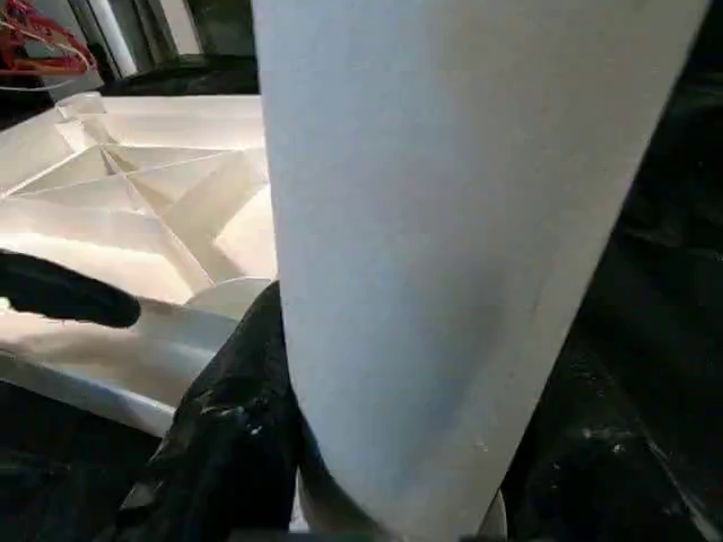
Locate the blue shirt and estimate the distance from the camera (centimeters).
The camera can't see the blue shirt from here.
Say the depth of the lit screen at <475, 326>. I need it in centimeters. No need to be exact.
This photo doesn't show any lit screen.
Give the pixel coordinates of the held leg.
<451, 250>
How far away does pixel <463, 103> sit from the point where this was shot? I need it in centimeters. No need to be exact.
Roughly 4 centimeters from the viewpoint.
